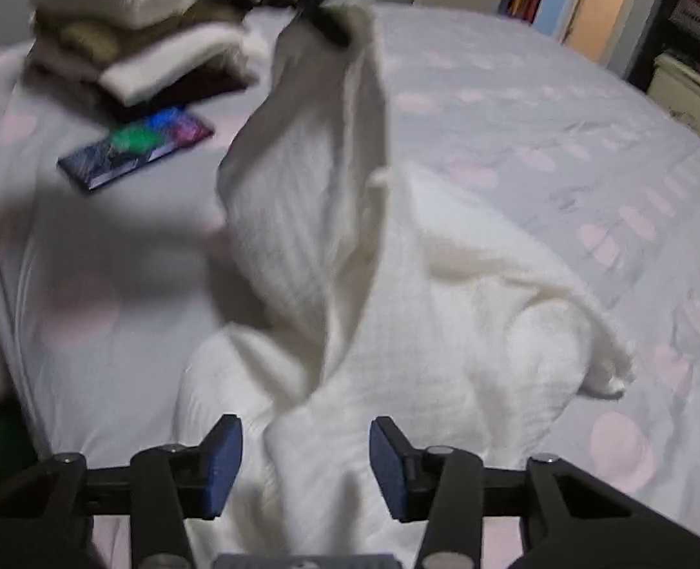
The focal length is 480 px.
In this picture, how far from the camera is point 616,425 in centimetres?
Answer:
35.0 centimeters
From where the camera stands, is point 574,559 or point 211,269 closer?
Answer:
point 574,559
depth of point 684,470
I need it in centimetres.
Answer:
33.2 centimeters
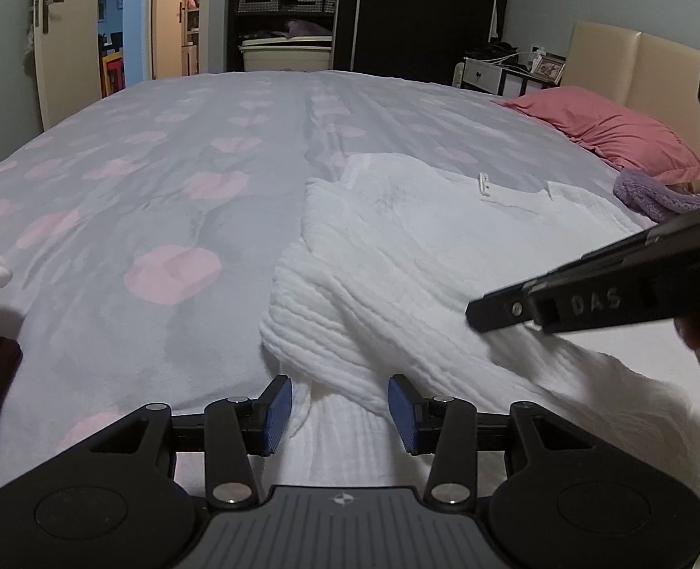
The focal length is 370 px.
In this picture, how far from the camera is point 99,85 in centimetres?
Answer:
179.8 centimeters
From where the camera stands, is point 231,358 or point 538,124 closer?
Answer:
point 231,358
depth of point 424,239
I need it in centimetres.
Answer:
28.5 centimeters
